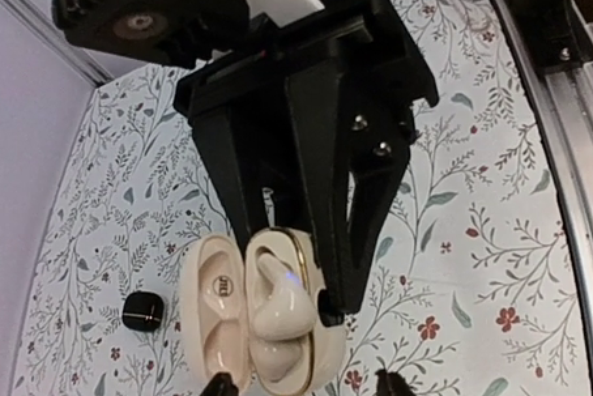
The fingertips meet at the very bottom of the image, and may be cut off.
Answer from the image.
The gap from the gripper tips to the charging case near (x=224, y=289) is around 50 mm.
